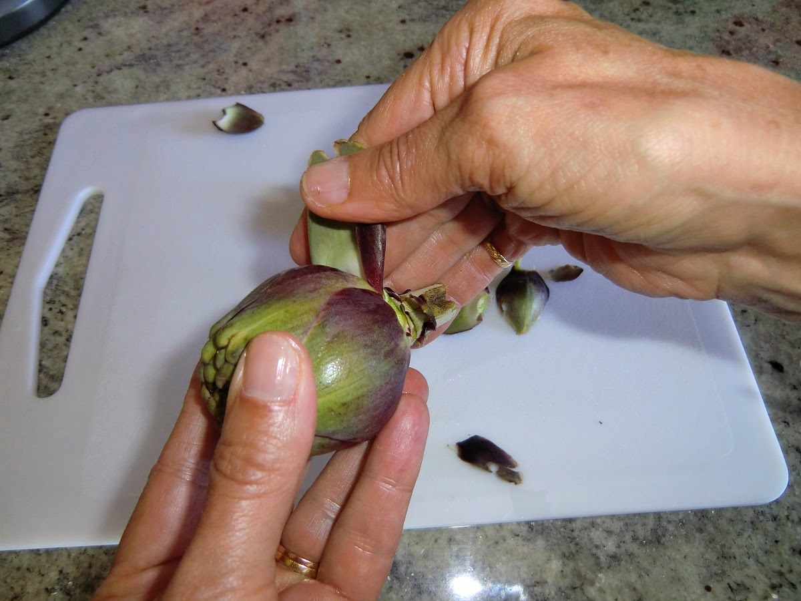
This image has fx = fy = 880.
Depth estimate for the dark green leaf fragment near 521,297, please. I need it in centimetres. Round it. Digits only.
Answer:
38
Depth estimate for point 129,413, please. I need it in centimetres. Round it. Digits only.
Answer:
38
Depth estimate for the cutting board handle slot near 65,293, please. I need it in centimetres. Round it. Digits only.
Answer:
42
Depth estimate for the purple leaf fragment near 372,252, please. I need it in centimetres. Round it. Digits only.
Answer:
31
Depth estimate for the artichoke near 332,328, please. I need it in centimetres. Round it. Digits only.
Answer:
27
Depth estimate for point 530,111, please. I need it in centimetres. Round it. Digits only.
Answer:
27
